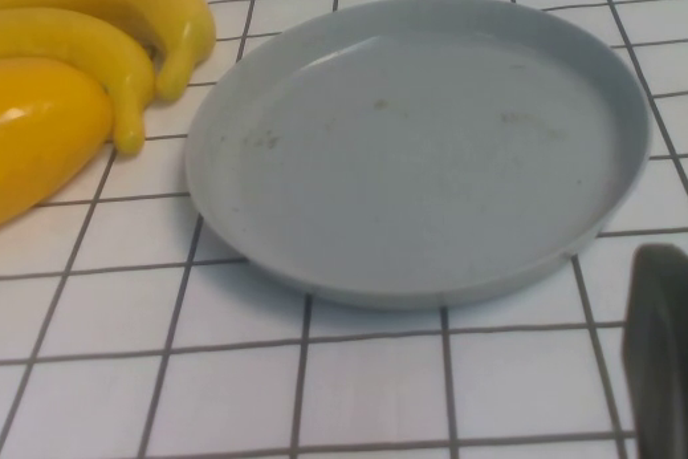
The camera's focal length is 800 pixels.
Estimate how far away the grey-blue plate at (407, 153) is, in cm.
32.7
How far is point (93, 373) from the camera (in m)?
0.28
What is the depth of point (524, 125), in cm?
35.3
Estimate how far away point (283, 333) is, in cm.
28.7
